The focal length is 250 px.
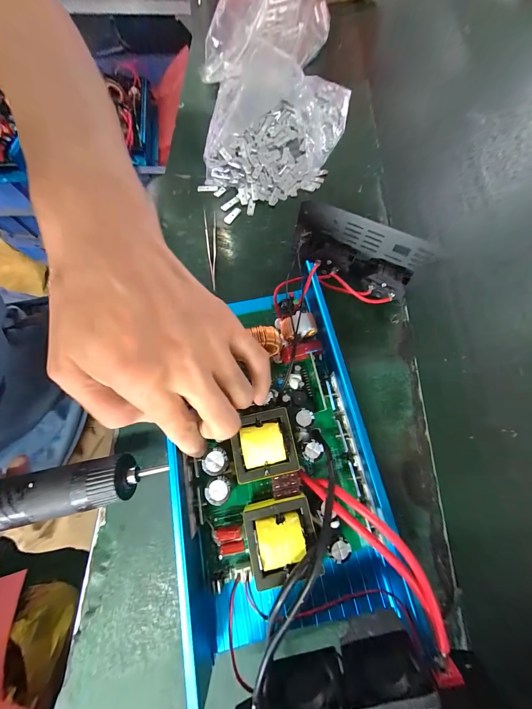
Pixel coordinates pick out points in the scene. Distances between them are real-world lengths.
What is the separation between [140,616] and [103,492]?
99mm

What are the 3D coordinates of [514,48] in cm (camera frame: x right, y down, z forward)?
(61.3, -75.6, 60.6)

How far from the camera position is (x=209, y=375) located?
0.448 feet

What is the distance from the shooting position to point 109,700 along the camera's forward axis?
16.8cm

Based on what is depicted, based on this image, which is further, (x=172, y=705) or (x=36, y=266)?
(x=36, y=266)

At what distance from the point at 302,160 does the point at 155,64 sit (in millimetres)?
682

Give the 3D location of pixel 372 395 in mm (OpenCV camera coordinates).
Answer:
(99, 38, 228)

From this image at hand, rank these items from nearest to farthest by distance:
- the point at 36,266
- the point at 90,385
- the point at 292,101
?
the point at 90,385, the point at 292,101, the point at 36,266

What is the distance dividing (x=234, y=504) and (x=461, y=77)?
3.672ft

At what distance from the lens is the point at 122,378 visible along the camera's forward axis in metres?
0.115

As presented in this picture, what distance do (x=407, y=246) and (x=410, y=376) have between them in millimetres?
121

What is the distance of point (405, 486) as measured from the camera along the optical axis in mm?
201

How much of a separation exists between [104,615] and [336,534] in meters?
0.184

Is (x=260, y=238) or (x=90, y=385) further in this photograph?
(x=260, y=238)

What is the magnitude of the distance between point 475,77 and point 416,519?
1.077 metres

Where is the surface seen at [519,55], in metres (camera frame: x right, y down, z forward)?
(0.621, -0.733, 0.602)

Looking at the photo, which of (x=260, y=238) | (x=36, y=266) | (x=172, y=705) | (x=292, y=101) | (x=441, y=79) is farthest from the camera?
(x=36, y=266)

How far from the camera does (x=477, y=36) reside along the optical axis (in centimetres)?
61.5

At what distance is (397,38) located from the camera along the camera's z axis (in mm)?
533

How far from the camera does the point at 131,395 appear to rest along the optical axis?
0.122 m

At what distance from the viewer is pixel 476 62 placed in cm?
63.7

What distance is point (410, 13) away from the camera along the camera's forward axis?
49.9cm

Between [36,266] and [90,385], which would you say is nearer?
[90,385]
